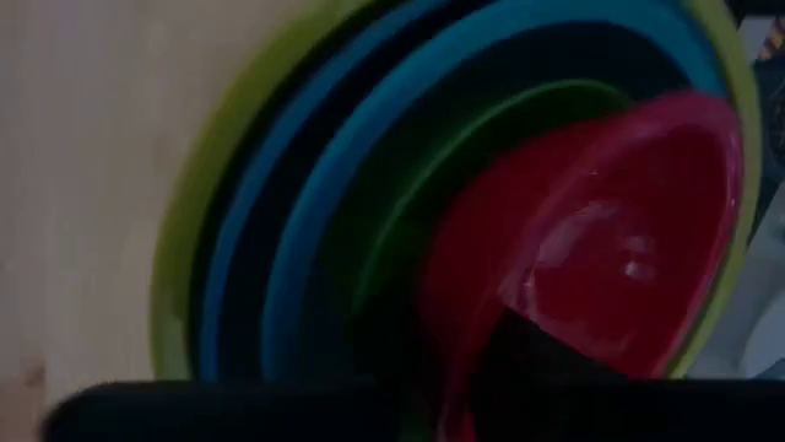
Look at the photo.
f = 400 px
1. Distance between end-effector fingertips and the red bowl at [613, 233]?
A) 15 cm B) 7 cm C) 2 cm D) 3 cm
B
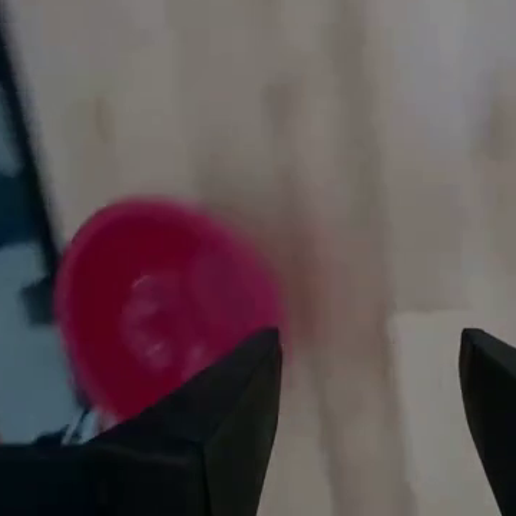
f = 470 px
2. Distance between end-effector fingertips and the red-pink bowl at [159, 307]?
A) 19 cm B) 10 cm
A
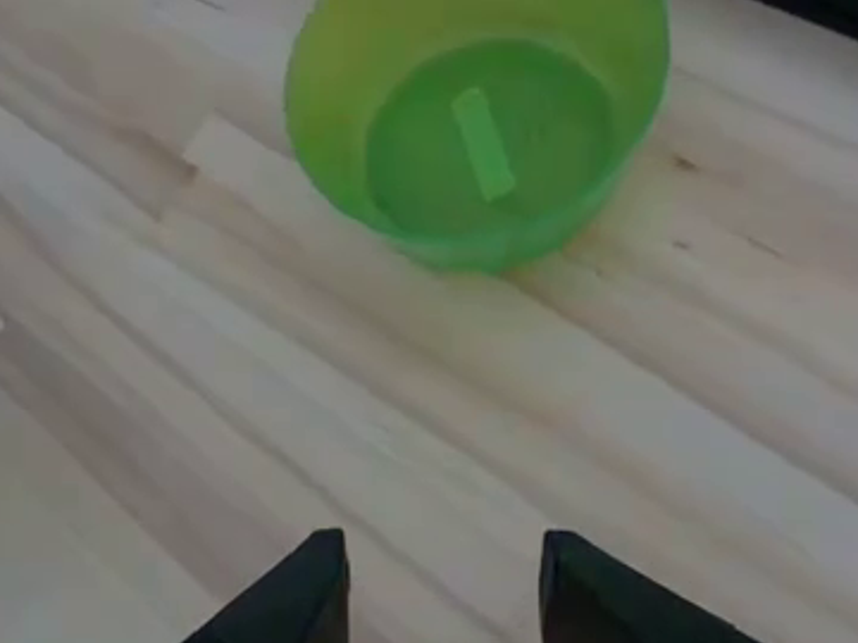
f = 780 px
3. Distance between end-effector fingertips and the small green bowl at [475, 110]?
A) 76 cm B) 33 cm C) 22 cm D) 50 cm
C
